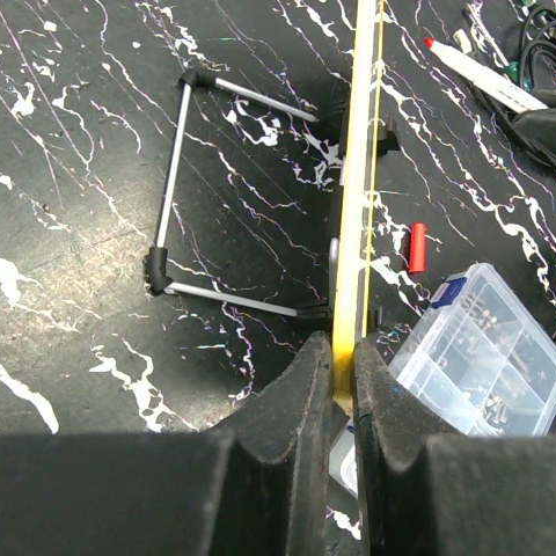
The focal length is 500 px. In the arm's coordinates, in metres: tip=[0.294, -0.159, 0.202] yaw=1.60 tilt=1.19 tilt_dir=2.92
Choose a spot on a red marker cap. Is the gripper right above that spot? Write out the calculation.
Red marker cap: at (417, 242)
Going straight down, the gripper lands at: (181, 372)
Gap right in the picture: about 0.178 m
Gap up in the picture: about 0.111 m
Picture right, in the arm's axes = (cos(yaw), sin(yaw)) = (cos(1.60), sin(1.60)) = (-0.029, 1.000)
Picture up, in the arm's axes = (-sin(yaw), cos(yaw)) = (-1.000, -0.029)
Move = gap right * picture right + gap up * picture up = 0.178 * (-0.029, 1.000) + 0.111 * (-1.000, -0.029) = (-0.116, 0.175) m
Goal = tip + move = (0.294, -0.159) + (-0.116, 0.175) = (0.178, 0.016) m
Length of the move = sqrt((-0.116)^2 + 0.175^2) = 0.210 m
Lined up (within 0.02 m)? 0.210 >= 0.02, so no
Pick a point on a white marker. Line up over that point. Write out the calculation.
White marker: at (478, 74)
Going straight down, the gripper lands at: (181, 372)
Gap right in the picture: about 0.092 m
Gap up in the picture: about 0.141 m
Picture right, in the arm's axes = (cos(yaw), sin(yaw)) = (cos(1.60), sin(1.60)) = (-0.029, 1.000)
Picture up, in the arm's axes = (-sin(yaw), cos(yaw)) = (-1.000, -0.029)
Move = gap right * picture right + gap up * picture up = 0.092 * (-0.029, 1.000) + 0.141 * (-1.000, -0.029) = (-0.144, 0.088) m
Goal = tip + move = (0.294, -0.159) + (-0.144, 0.088) = (0.150, -0.071) m
Length of the move = sqrt((-0.144)^2 + 0.088^2) = 0.169 m
Lined up before moving (within 0.02 m)? 0.169 >= 0.02, so no
